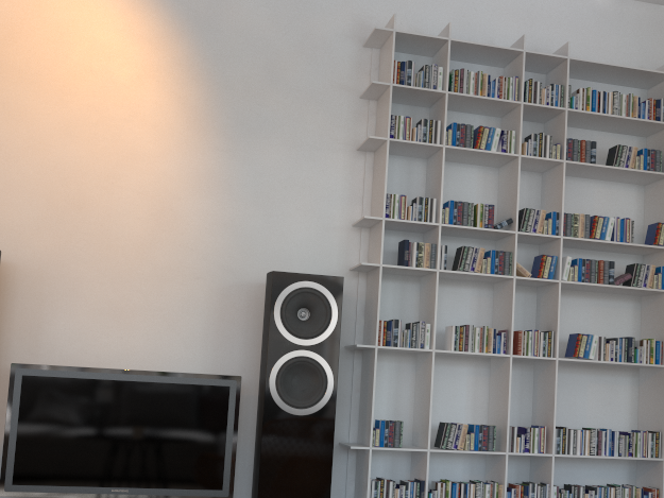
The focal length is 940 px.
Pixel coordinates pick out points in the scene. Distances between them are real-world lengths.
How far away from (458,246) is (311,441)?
1113 millimetres

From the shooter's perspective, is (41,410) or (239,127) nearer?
(41,410)

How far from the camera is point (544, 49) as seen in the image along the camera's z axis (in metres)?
4.27

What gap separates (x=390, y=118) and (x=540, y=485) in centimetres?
164

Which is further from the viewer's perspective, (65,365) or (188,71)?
(188,71)

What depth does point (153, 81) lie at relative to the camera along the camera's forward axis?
12.8 feet

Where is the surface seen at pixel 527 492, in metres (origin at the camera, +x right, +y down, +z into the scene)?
(0.80, 1.00, 3.76)

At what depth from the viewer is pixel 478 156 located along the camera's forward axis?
157 inches

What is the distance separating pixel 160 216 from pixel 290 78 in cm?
80

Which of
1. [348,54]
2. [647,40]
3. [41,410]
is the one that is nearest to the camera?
[41,410]

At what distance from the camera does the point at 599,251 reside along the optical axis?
13.8ft

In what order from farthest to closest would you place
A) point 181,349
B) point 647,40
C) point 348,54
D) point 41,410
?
point 647,40 > point 348,54 > point 181,349 > point 41,410

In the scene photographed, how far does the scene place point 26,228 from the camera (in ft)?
12.2

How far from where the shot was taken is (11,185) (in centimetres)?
373

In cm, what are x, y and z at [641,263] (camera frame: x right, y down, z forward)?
(142, 7, 423)

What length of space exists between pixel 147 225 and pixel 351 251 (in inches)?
32.9

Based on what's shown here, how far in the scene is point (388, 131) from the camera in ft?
12.6

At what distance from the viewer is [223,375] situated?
11.8 feet

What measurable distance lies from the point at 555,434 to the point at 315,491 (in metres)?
1.04

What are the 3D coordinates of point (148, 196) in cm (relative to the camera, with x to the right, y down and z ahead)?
(-73, -21, 383)

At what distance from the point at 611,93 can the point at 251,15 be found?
158 centimetres

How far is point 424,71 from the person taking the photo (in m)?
3.91
